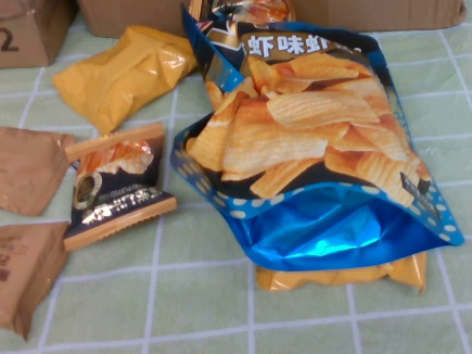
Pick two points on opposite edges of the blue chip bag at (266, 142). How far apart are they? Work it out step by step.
Real size ≈ 12.1 cm
Opposite edges: (177, 135), (416, 155)
Size in pixels = √((416 - 177)² + (155 - 135)²) = 240 px
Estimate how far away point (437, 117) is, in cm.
42.3
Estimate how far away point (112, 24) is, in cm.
48.6
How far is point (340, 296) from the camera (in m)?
0.325
